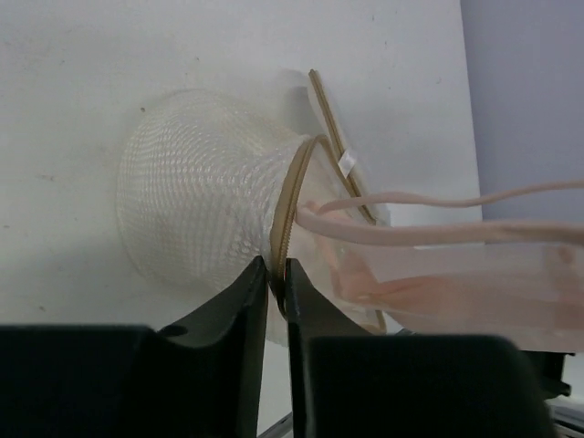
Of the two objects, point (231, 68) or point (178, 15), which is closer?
point (178, 15)

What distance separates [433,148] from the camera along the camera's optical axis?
54.2 centimetres

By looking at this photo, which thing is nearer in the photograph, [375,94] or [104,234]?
[104,234]

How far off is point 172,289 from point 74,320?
65 millimetres

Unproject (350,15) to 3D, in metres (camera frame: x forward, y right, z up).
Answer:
(0.411, 0.070, 0.238)

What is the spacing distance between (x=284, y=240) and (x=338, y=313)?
0.187 feet

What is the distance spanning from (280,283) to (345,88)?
320mm

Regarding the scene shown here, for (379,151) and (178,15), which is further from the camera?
(379,151)

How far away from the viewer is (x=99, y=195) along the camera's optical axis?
229 millimetres

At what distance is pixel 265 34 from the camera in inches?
12.76

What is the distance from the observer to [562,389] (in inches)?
15.33

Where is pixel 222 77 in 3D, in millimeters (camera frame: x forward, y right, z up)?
(293, -56, 119)

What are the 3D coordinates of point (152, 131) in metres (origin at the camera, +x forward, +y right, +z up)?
(0.243, -0.094, 0.061)

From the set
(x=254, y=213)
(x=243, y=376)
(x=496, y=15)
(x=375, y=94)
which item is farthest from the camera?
(x=496, y=15)

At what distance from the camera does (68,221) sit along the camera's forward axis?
218 millimetres

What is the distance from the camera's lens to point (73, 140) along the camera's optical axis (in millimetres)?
220

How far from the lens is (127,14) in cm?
24.3

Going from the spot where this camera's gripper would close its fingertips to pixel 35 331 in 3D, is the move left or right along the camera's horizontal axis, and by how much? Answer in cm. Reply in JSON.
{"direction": "left", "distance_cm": 1.8}

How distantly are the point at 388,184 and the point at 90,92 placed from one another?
34.3 cm

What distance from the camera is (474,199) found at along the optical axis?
0.636m

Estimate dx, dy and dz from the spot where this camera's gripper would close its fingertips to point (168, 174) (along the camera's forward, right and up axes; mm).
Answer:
(60, -66, 45)

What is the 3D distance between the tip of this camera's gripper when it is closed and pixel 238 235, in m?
0.031

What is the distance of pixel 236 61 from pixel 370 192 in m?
0.215

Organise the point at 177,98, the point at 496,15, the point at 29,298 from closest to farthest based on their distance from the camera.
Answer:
the point at 29,298, the point at 177,98, the point at 496,15

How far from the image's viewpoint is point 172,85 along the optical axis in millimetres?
264

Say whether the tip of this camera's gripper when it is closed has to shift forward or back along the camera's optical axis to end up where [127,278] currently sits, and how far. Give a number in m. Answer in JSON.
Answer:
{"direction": "forward", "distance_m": 0.091}

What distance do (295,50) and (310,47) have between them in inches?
0.96
